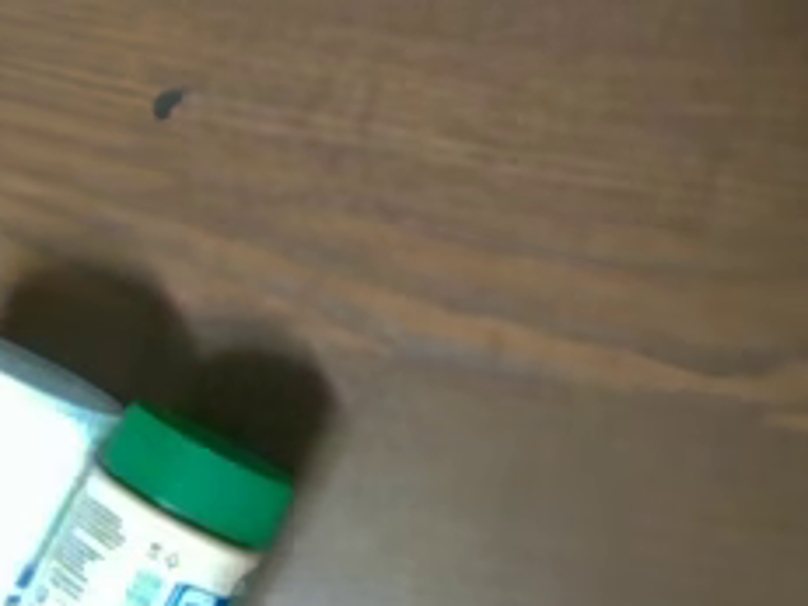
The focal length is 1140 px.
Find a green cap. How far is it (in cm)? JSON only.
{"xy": [169, 460], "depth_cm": 37.2}
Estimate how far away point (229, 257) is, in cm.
45.5
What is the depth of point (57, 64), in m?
0.481
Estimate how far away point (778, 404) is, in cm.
42.3
